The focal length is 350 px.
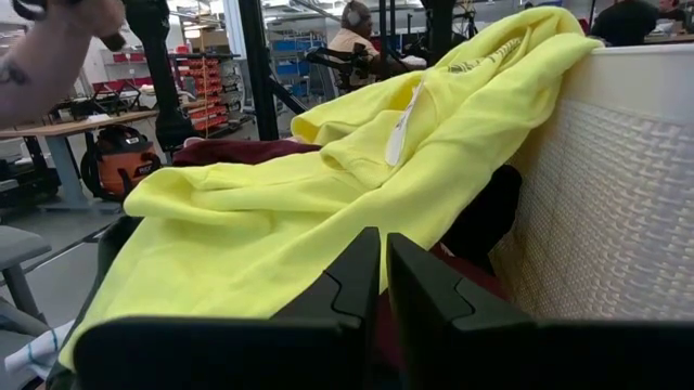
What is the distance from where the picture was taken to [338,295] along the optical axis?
6.6 cm

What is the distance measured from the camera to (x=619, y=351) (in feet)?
0.11

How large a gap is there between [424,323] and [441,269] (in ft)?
0.04

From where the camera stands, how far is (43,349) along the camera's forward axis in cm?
31.6

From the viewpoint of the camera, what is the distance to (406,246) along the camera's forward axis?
93mm

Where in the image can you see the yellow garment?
[324,185]

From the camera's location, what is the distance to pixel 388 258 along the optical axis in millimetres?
104

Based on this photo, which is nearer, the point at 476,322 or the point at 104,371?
the point at 104,371

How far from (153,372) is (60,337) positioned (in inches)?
15.91

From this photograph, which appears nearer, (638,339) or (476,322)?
(638,339)

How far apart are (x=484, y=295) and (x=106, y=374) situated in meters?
0.06

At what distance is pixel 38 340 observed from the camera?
326 millimetres

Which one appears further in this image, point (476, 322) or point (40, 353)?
point (40, 353)

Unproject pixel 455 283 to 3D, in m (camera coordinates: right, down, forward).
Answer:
(0.022, 0.018, 0.071)

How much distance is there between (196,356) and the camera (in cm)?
3.4

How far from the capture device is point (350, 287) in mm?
69

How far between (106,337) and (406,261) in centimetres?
6.4

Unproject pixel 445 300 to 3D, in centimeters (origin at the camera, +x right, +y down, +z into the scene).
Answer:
(1.8, 1.9, 6.5)
